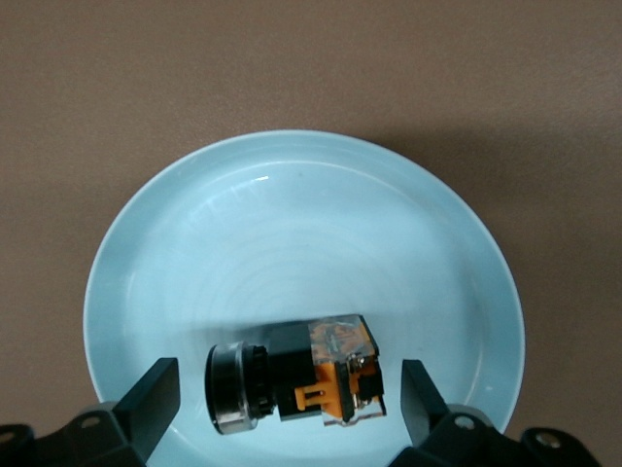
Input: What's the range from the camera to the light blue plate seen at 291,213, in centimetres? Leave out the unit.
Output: 15.9
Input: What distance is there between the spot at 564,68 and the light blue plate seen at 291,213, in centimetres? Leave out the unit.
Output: 12.0
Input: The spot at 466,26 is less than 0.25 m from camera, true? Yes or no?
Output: yes
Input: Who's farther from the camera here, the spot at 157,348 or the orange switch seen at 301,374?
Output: spot at 157,348
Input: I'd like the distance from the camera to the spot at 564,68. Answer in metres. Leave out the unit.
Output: 0.144
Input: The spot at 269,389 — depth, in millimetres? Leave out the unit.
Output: 145
